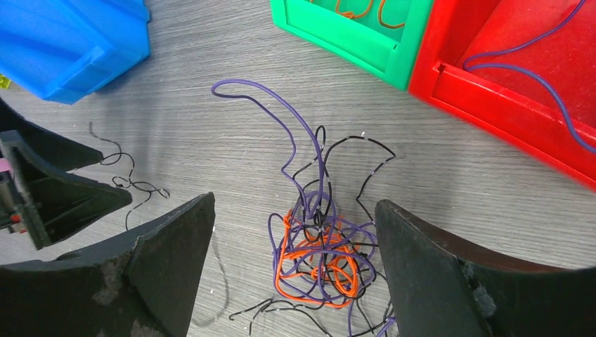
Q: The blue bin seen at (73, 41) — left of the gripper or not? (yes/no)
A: Yes.
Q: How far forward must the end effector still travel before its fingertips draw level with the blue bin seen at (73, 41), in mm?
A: 310
